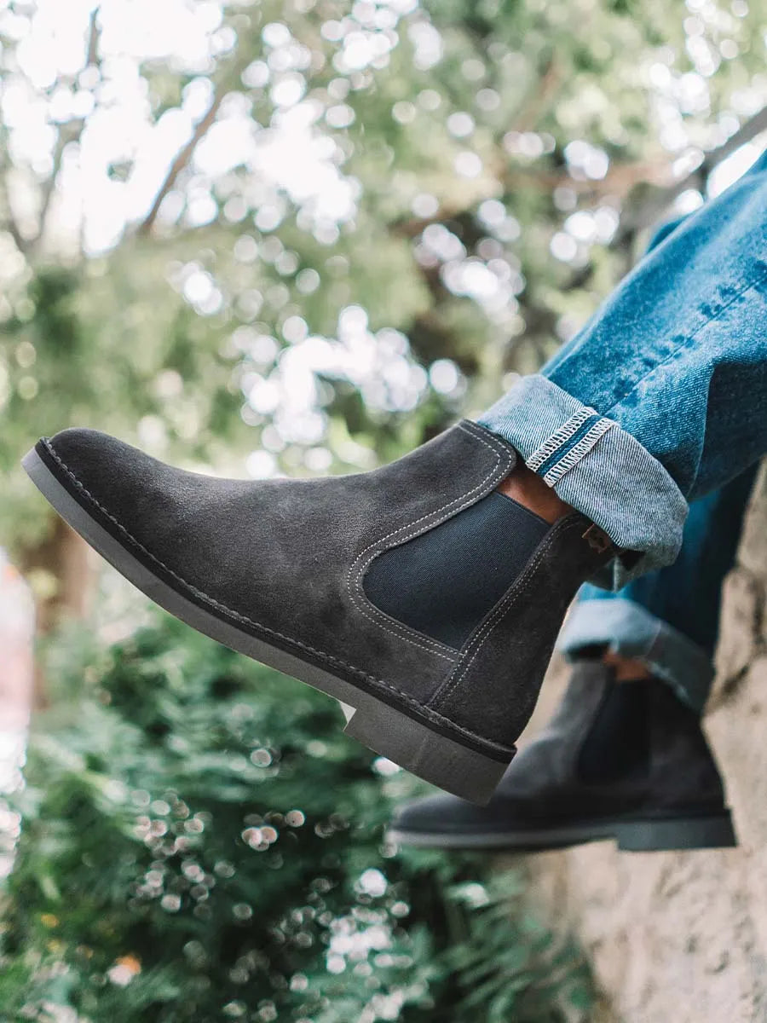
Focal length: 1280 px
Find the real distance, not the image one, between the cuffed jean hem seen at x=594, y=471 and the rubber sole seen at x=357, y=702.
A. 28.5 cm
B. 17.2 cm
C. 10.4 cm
B

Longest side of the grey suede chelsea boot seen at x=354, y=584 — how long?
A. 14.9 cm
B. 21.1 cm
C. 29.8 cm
C

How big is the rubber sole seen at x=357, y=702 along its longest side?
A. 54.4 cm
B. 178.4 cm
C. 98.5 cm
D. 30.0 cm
D

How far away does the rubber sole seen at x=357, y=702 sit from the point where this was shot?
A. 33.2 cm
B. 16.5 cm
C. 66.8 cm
C

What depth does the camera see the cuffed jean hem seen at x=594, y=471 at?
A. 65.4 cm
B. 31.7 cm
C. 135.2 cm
A

